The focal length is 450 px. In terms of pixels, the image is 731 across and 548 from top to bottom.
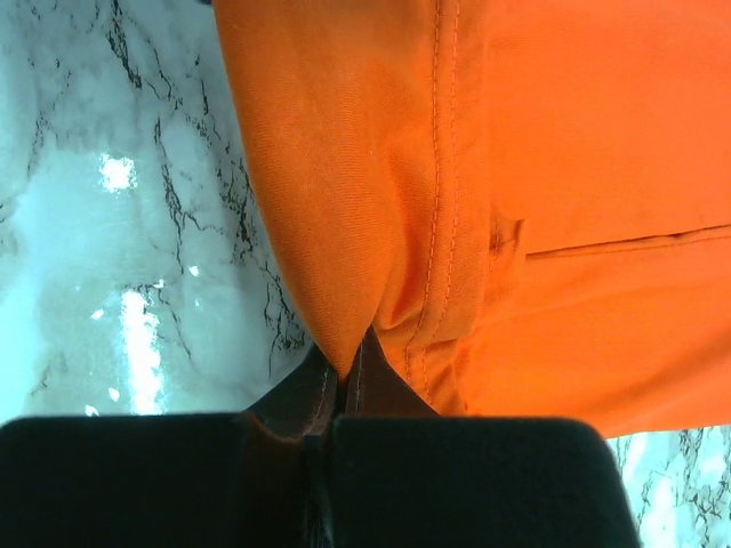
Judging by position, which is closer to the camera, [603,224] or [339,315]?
[339,315]

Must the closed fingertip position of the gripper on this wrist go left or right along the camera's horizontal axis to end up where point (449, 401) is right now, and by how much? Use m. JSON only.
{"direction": "right", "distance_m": 0.035}

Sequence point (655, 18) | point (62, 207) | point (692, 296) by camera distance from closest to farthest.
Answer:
1. point (62, 207)
2. point (655, 18)
3. point (692, 296)

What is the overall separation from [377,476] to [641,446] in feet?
0.75

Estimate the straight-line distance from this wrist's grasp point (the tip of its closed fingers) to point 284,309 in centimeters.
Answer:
2.5

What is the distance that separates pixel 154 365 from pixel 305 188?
0.282 feet

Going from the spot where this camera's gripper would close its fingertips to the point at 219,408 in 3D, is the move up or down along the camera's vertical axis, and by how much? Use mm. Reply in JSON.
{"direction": "down", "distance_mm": 26}

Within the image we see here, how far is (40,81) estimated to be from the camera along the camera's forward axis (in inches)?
5.01

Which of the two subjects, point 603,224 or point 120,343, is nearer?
point 120,343

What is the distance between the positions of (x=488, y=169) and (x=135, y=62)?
115 mm

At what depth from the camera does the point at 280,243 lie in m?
0.11

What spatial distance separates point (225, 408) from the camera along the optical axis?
15.5 centimetres

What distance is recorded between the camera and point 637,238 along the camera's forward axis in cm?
17.8

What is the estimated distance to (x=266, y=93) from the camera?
0.11m

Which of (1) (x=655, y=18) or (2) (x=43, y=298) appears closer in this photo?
(2) (x=43, y=298)

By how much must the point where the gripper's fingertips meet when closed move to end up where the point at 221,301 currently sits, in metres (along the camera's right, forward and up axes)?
(-0.043, 0.000, 0.011)

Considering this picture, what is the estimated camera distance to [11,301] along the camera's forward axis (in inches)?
5.25

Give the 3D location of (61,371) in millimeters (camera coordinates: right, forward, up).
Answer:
(-97, 140, -30)

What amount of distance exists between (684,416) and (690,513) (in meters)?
0.07

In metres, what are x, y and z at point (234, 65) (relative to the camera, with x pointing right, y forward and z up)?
(-0.032, 0.108, 0.051)

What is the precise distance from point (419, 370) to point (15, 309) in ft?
0.42

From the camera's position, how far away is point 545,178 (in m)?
0.17

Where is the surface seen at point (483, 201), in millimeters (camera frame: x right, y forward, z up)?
(38, 149, 25)

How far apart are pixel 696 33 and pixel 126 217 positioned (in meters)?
0.22

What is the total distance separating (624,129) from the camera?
17.1 cm

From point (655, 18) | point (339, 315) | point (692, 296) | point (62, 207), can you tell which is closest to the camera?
point (339, 315)

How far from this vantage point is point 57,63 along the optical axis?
12.8 centimetres
